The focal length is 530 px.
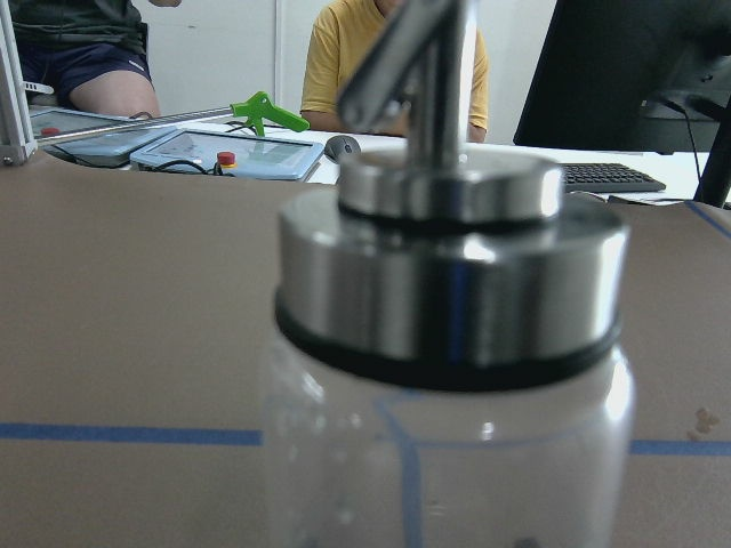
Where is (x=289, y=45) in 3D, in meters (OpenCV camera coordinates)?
(-0.333, -0.978, 2.271)

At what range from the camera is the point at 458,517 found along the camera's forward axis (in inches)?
9.02

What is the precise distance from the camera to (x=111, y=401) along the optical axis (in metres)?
0.280

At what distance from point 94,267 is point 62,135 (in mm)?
596

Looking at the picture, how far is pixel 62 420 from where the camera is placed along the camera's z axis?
0.265m

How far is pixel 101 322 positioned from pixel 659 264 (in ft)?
1.583

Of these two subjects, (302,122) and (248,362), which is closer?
(248,362)

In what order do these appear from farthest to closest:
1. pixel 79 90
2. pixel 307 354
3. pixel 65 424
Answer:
pixel 79 90
pixel 307 354
pixel 65 424

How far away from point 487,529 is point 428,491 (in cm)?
2.9

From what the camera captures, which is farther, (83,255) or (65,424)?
(83,255)

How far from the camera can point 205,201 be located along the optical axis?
1.764ft

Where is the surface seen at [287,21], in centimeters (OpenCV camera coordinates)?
(-33.6, -106.1, 222.8)

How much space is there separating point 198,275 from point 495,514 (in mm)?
274

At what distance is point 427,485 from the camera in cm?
23.7

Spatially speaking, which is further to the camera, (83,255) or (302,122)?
(302,122)

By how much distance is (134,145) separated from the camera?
925mm

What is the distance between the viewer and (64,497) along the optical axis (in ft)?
0.746

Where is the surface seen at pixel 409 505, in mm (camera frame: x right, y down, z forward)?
(19, 102, 231)

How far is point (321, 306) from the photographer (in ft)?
1.033

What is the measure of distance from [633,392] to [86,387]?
0.320 meters

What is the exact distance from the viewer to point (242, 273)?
416 millimetres

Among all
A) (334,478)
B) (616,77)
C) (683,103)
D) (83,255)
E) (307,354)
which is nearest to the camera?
(334,478)

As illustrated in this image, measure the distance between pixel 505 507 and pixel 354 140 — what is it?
37.01 inches
